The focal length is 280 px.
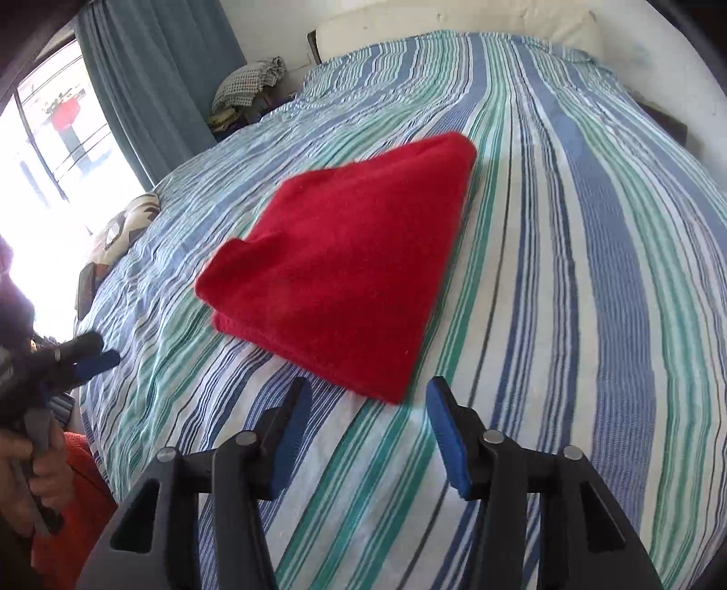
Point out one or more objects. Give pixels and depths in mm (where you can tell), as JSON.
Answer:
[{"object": "patterned cushion", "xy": [122, 226]}, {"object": "cream headboard", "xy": [454, 22]}, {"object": "red garment", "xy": [345, 277], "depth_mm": 167}, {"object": "curtain", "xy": [154, 91]}, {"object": "striped bedspread", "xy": [590, 272], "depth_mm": 150}]

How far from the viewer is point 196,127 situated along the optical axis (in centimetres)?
131.7

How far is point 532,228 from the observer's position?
0.608ft

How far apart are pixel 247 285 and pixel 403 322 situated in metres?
0.110

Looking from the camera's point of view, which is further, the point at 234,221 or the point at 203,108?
the point at 203,108

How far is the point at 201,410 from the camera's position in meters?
0.176

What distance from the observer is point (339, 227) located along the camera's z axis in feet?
0.631

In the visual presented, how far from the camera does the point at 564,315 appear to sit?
140 mm

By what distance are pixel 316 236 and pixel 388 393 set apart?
0.400ft

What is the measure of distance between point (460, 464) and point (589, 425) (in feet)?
0.314

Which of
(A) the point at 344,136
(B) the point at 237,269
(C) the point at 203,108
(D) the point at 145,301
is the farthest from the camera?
(C) the point at 203,108

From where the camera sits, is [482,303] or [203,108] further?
[203,108]

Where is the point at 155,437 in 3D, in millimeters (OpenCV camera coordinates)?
(-184, 109, 172)

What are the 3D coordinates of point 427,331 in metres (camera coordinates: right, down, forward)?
(0.036, 0.012, 0.163)

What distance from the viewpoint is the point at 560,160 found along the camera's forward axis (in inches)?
9.13

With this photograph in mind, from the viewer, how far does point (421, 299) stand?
160mm

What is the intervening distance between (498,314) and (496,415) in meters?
0.062

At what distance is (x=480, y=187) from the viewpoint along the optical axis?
0.756ft
